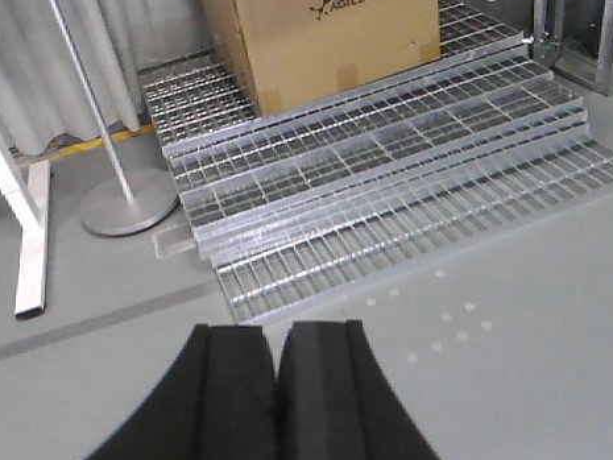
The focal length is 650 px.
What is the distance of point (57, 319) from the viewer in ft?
4.637

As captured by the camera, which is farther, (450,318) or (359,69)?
(359,69)

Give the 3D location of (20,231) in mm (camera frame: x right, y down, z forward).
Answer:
(-754, 4, 1691)

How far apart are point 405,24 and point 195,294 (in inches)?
31.23

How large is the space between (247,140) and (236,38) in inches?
9.30

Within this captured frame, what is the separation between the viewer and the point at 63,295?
146.9 cm

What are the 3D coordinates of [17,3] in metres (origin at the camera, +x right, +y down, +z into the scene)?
(-0.788, -0.620, 1.729)

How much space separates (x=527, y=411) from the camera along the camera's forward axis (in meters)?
1.091

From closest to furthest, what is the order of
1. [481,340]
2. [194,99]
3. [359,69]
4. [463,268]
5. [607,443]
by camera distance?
[607,443], [481,340], [463,268], [359,69], [194,99]

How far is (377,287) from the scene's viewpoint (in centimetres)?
135.0

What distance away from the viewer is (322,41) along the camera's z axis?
1473 millimetres

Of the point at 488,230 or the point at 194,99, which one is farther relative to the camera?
the point at 194,99

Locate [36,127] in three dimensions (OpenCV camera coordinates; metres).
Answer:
(-0.824, -0.314, 1.945)

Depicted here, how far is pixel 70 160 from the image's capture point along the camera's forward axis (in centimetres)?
194.3

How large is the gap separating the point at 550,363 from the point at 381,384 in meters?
1.121

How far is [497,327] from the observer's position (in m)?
1.229

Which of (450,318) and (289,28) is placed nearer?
(450,318)

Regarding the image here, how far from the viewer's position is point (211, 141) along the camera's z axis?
153.3cm

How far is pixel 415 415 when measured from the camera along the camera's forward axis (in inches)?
43.43

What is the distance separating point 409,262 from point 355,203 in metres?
0.186

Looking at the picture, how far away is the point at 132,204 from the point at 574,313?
1.057 m

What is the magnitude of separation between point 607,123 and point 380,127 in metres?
0.601

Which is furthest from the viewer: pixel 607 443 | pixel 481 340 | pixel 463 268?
pixel 463 268
